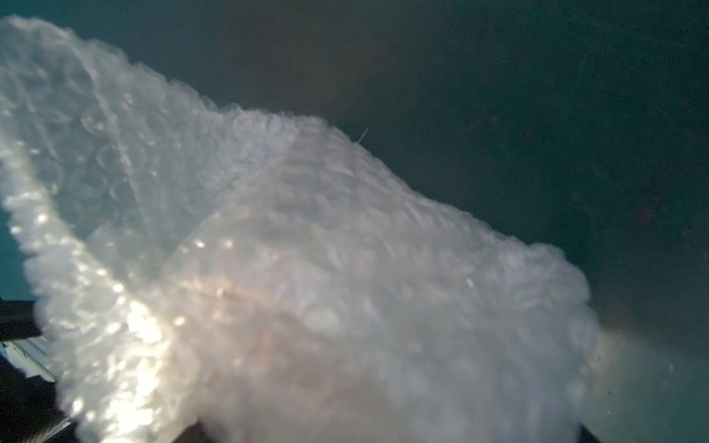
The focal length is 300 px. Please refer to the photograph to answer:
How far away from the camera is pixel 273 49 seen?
14.1 cm

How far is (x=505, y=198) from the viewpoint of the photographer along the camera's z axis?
11.0 cm

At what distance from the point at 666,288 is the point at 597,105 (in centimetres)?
6.0

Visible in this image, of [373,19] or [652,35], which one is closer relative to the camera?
[652,35]

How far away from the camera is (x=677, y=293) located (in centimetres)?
9.1

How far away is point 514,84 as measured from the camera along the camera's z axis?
0.10 meters

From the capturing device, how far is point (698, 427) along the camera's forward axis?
3.73 inches

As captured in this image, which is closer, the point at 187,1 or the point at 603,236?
the point at 603,236

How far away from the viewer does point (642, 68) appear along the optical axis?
8.6cm

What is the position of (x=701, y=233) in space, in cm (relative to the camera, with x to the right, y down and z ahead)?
(10.6, 0.4, 8.6)

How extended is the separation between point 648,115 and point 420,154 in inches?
2.78

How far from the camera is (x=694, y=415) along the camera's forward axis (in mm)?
95

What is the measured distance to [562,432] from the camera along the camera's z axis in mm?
67

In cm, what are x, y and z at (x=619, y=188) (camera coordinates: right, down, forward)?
(8.6, -1.0, 9.3)

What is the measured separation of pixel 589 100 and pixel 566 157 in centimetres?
1.7

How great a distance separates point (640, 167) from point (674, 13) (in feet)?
0.13

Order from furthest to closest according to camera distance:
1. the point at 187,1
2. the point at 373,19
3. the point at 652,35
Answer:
1. the point at 187,1
2. the point at 373,19
3. the point at 652,35
